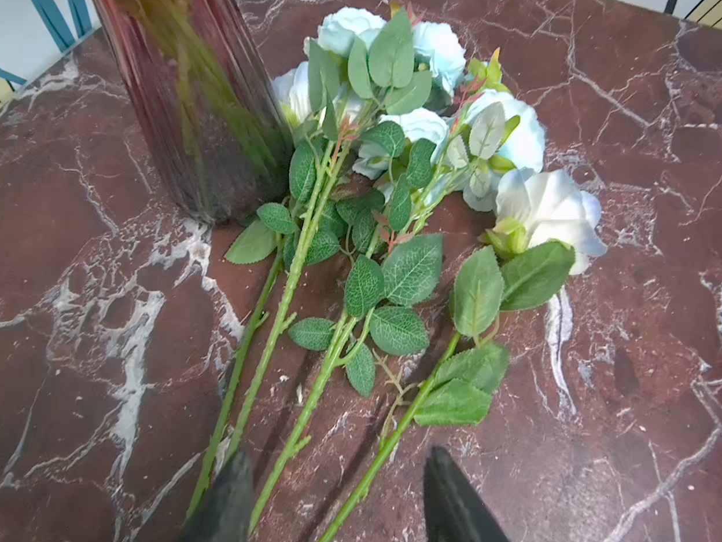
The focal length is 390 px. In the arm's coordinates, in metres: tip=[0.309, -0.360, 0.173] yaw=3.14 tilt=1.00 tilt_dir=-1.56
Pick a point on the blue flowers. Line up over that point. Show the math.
Blue flowers: pixel (521, 137)
Spot straight below the gripper: (344, 478)
Gap right in the image ≈ 0.128 m
Gap up in the image ≈ 0.194 m
Image right, in the arm's axes = (cos(yaw), sin(yaw)) = (cos(3.14), sin(3.14)) = (-1.000, 0.002)
Image up, in the arm's axes = (-sin(yaw), cos(yaw)) = (-0.002, -1.000)
Move = gap right * image right + gap up * image up = 0.128 * (-1.000, 0.002) + 0.194 * (-0.002, -1.000) = (-0.128, -0.194) m
New position = tip + move = (0.309, -0.360) + (-0.128, -0.194) = (0.181, -0.554) m
Length of the move = sqrt((-0.128)^2 + (-0.194)^2) = 0.232 m
Lined up to begin with (within 0.02 m)? 0.232 >= 0.02, so no
